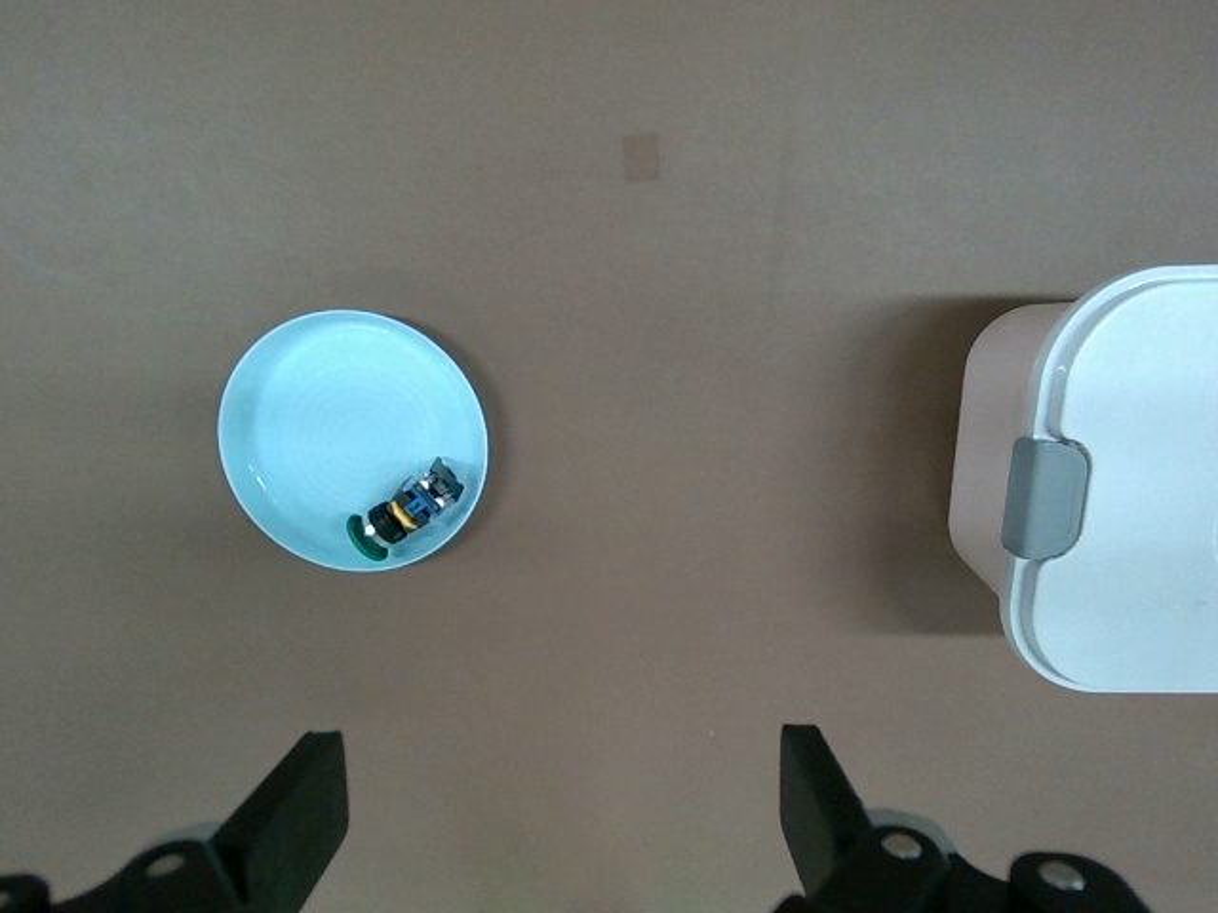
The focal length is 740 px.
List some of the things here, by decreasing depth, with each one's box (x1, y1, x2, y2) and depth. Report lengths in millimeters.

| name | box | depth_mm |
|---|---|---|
| light blue plate | [217, 310, 489, 571] | 520 |
| small toy figure | [346, 458, 464, 561] | 502 |
| white plastic container | [950, 266, 1218, 692] | 386 |

